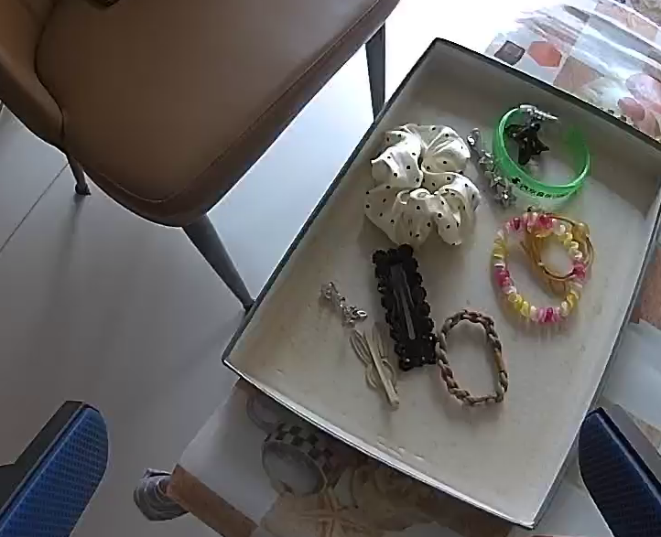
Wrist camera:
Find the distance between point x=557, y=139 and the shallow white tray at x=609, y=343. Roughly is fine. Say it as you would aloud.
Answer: one hundred sixty-six millimetres
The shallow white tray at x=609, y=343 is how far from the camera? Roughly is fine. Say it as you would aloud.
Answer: three hundred thirty-seven millimetres
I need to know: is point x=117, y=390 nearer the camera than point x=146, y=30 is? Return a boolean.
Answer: false
